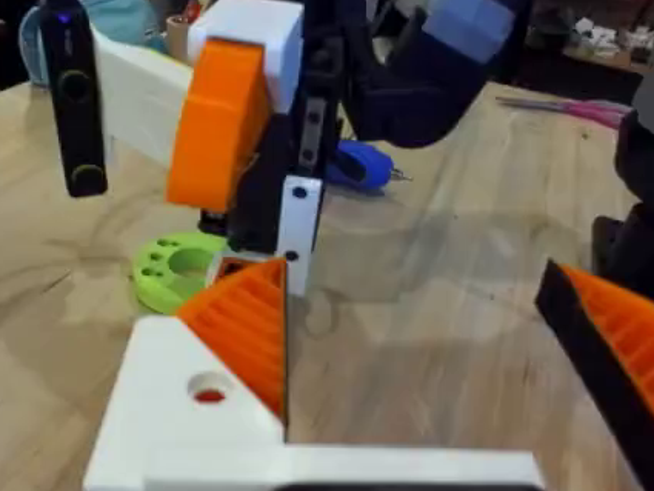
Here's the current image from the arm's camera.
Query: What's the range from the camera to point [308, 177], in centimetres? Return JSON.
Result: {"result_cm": 27.8}
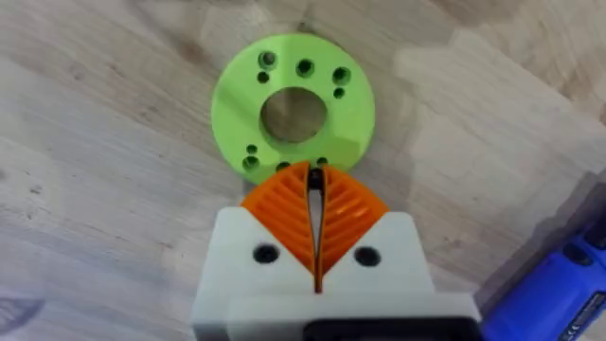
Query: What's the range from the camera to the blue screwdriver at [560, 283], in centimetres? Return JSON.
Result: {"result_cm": 23.2}
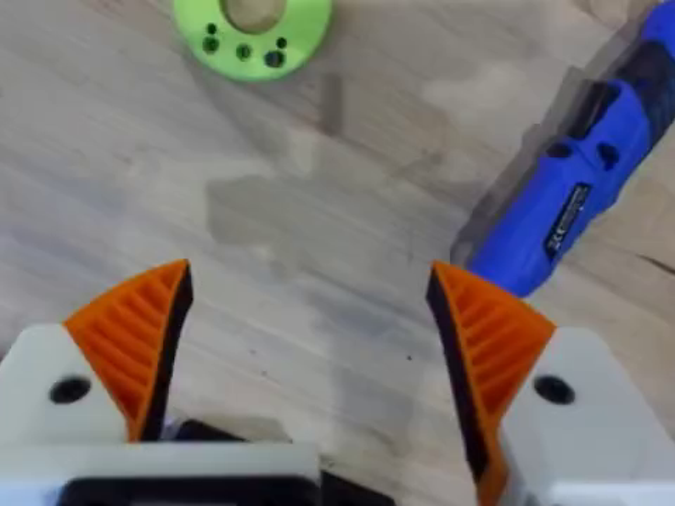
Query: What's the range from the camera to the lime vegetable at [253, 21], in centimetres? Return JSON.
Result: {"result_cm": 29.4}
